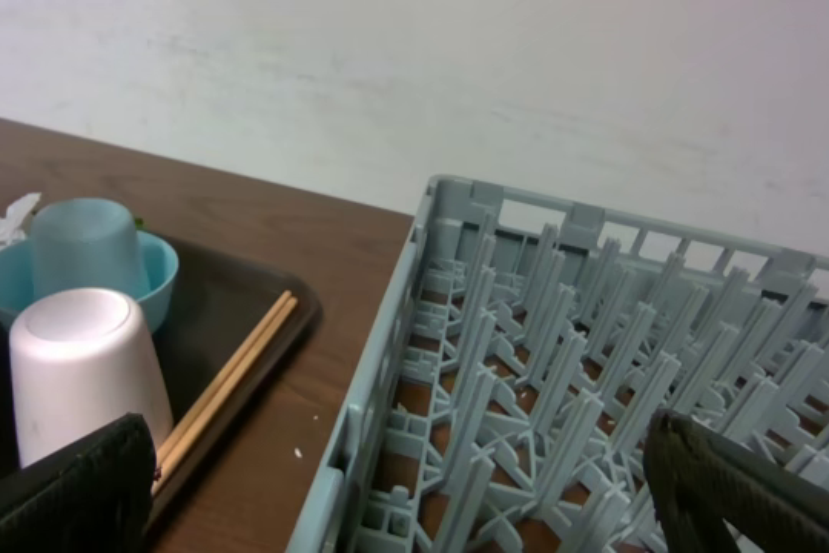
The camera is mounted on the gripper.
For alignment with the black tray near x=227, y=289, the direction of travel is left.
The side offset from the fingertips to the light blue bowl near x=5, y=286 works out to twenty-five centimetres left.
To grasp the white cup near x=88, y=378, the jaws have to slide left.
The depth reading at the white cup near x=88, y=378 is twenty-two centimetres.
